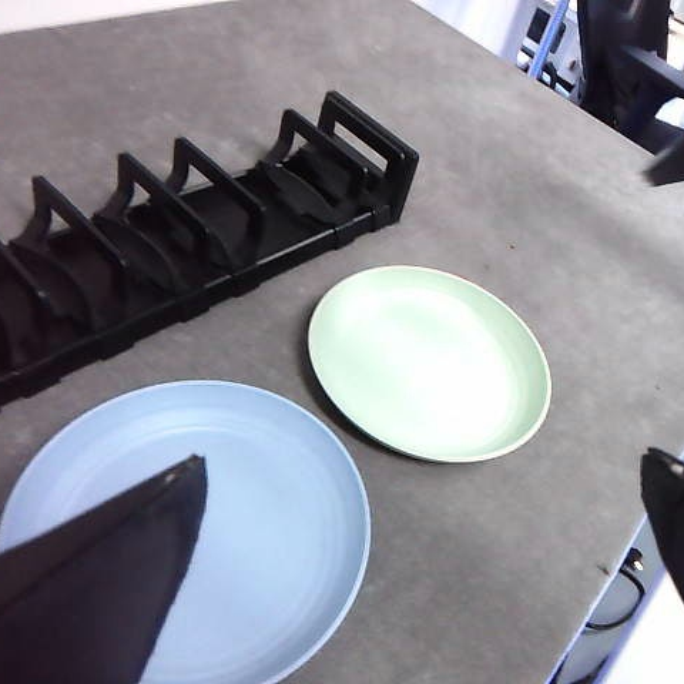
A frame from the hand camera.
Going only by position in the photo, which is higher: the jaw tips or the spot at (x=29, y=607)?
the jaw tips
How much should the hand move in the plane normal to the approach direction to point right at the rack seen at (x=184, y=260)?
190 mm to the left and 45 mm down
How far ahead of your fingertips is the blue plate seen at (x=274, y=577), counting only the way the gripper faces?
195 mm
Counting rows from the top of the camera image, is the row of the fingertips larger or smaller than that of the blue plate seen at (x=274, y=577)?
smaller
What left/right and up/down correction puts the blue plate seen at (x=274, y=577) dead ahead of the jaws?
89 mm to the left and 192 mm down
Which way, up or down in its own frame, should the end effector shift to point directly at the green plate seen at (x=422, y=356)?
down
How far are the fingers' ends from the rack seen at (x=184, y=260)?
432 mm
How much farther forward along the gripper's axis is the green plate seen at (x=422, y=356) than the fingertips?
385 mm
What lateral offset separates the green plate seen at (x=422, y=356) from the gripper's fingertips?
3 mm to the left
